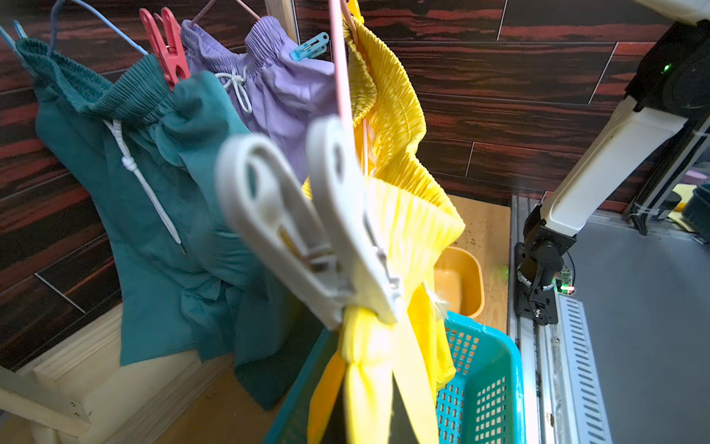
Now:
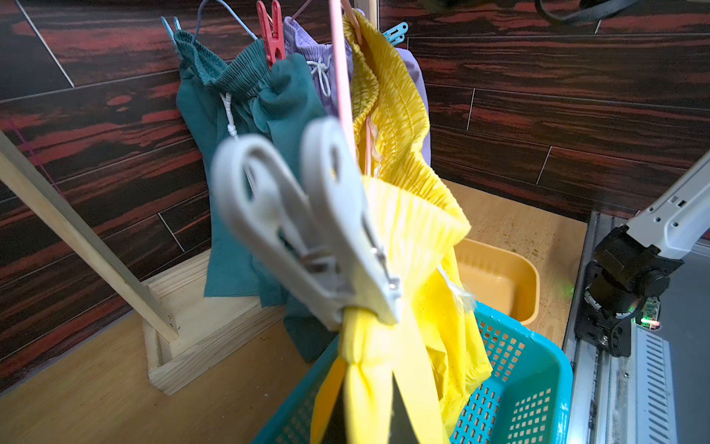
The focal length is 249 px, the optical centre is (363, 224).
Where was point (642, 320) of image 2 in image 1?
[562, 287]
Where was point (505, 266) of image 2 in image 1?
[450, 260]
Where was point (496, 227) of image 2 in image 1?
hidden
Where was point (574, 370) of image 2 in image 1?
[520, 347]
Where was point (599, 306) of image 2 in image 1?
[530, 283]
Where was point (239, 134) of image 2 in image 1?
[140, 168]
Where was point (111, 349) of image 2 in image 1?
out of view
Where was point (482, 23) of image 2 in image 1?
[400, 28]
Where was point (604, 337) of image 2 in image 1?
[537, 311]
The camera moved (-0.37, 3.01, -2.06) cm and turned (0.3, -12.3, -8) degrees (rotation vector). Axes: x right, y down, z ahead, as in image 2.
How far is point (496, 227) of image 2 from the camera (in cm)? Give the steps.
Match in image 1: hidden, so can't triangulate
Estimated depth ~ 64.8 cm
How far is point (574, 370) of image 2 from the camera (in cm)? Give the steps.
Match in image 1: (520, 347)
Lens distortion: small, but non-square pixels can throw off triangulation
Estimated depth ~ 39.4 cm
